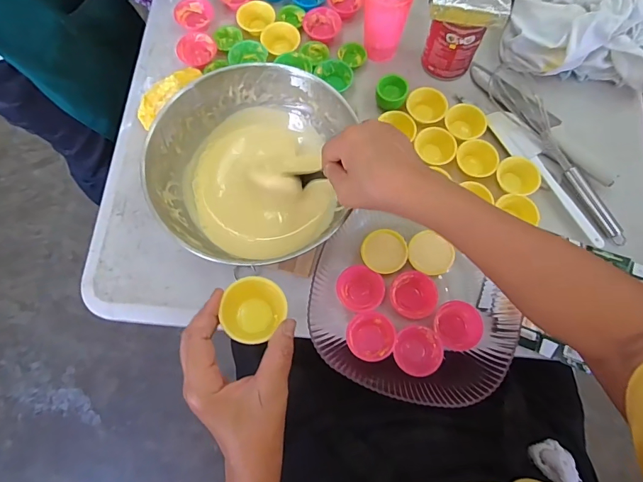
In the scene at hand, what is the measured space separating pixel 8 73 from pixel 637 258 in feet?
2.972

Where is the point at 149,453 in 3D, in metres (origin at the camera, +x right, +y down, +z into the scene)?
(-0.468, 0.578, 1.081)

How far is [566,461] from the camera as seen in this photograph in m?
0.412

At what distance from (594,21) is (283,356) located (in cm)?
57.0

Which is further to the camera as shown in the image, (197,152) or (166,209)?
(197,152)

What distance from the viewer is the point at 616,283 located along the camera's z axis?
0.991 feet

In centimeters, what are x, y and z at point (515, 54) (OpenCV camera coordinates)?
(27.9, -26.8, 58.0)

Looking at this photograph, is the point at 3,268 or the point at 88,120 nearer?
the point at 88,120

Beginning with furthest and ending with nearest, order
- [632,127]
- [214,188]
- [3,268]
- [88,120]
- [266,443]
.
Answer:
[3,268] → [88,120] → [632,127] → [214,188] → [266,443]

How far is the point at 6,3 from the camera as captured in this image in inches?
20.68

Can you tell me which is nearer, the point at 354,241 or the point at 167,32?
the point at 354,241

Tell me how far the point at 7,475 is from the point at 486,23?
1.499m

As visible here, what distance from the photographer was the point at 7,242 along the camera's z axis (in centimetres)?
130.6

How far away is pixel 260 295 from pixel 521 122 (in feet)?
1.448

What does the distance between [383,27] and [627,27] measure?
0.326 meters

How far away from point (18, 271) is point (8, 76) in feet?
2.987

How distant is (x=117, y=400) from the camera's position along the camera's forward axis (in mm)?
1130

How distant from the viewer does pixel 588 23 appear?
0.520 m

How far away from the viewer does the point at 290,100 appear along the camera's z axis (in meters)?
0.510

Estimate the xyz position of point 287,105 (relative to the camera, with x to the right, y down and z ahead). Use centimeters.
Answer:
(-4.3, -17.2, 51.3)

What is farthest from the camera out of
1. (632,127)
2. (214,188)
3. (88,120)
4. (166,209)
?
(88,120)

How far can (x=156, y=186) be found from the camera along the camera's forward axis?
452 mm

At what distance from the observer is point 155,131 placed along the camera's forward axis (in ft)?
1.508
